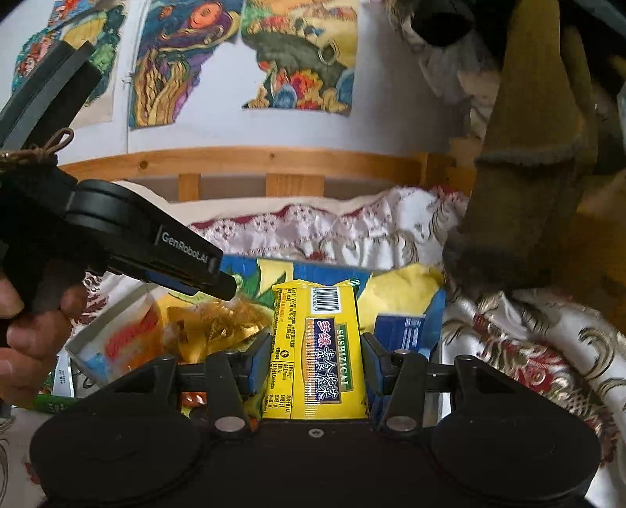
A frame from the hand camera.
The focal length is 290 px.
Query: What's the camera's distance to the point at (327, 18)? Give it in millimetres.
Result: About 482 millimetres.
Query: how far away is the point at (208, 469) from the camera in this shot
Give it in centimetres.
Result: About 4.1 centimetres.
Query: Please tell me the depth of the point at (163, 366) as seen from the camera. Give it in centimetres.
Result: About 7.7 centimetres.
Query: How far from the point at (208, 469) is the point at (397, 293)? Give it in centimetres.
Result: About 29.5 centimetres.
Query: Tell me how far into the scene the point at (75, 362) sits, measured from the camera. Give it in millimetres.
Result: About 222 millimetres.
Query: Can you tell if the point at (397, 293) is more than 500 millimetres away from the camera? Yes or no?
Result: No.
